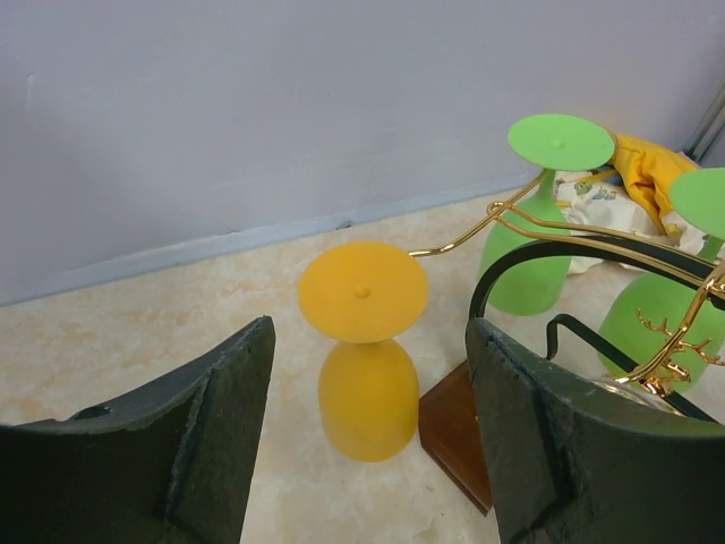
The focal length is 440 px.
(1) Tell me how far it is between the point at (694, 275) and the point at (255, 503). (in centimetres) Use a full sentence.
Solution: The point at (255, 503) lies at a distance from the point at (694, 275) of about 39.2 centimetres.
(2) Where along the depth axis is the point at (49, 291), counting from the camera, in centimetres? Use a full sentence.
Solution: The point at (49, 291) lies at roughly 57.5 centimetres from the camera.
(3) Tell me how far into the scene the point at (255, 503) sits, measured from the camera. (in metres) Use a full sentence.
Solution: Relative to the camera, the point at (255, 503) sits at a depth of 0.409 metres.
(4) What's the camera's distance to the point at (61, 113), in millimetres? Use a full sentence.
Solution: The camera is separated from the point at (61, 113) by 448 millimetres.
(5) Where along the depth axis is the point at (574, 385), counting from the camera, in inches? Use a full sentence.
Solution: Along the camera's viewing axis, the point at (574, 385) is 3.5 inches out.
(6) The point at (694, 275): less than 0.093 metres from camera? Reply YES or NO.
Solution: NO
